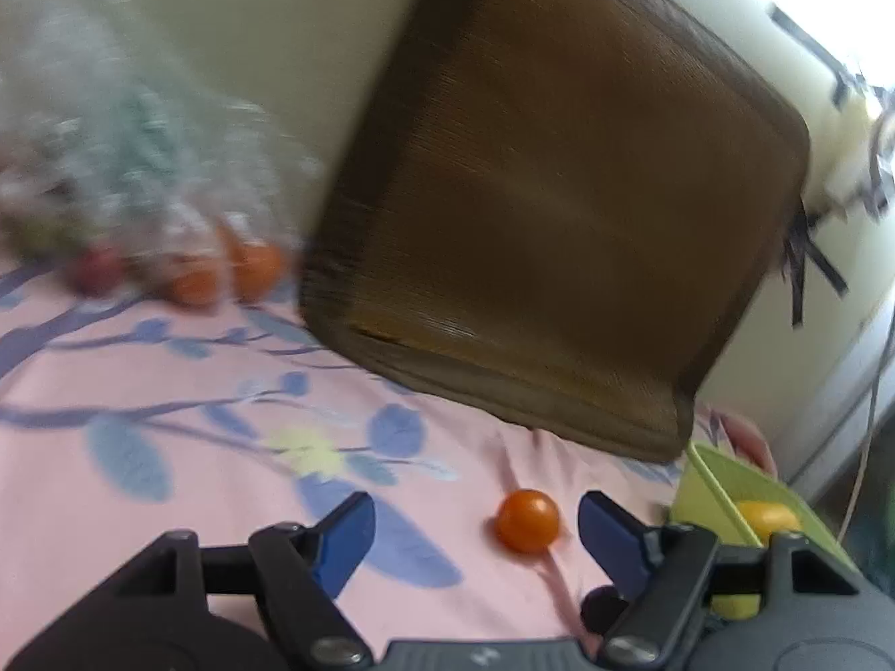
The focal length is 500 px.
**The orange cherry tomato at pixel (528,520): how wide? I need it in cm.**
3

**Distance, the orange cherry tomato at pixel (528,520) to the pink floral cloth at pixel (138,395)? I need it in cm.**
17

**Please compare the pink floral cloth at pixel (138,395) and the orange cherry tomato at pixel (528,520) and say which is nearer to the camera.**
pink floral cloth

